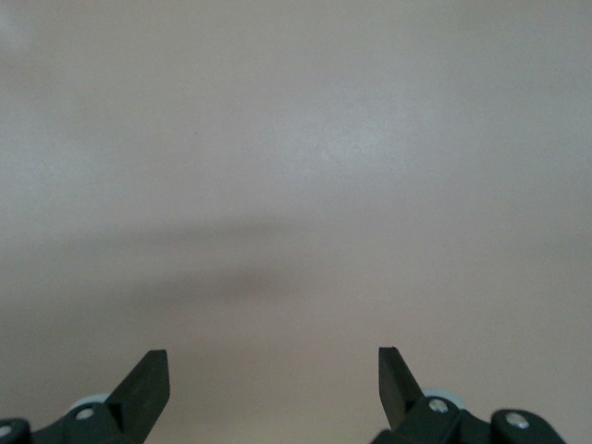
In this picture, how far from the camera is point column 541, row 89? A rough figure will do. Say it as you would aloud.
fifty-eight centimetres
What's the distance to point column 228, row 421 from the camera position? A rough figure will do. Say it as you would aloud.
sixty-five centimetres
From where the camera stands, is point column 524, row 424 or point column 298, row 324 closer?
point column 524, row 424
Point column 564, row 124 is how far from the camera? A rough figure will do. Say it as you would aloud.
fifty-nine centimetres
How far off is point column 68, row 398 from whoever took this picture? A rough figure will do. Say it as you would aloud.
sixty-four centimetres
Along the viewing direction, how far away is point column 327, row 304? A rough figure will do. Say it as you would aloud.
sixty-two centimetres
